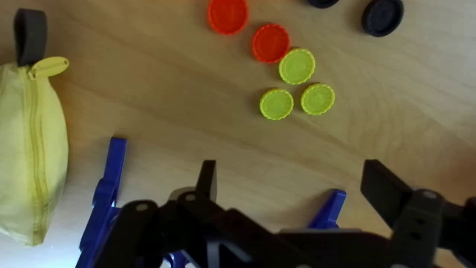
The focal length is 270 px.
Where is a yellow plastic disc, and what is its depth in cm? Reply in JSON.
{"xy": [298, 61], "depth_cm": 23.5}
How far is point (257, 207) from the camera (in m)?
0.347
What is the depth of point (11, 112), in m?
0.206
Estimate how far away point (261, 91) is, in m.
0.255
